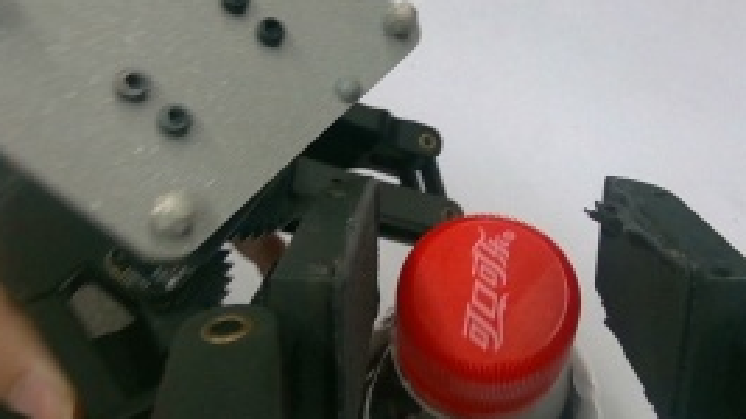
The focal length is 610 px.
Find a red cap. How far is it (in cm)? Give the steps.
Position in the image: (490, 303)
Edge pixels: (399, 314), (577, 324)
Size in pixels = √((577 − 399)² + (324 − 314)²) = 178 px
True size ≈ 2.5 cm
Distance = focal length × true size ÷ size in pixels = 610 × 2.5 ÷ 178 = 8.6 cm
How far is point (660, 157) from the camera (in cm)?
36.6
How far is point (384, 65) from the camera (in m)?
0.085
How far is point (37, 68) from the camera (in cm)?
6.6
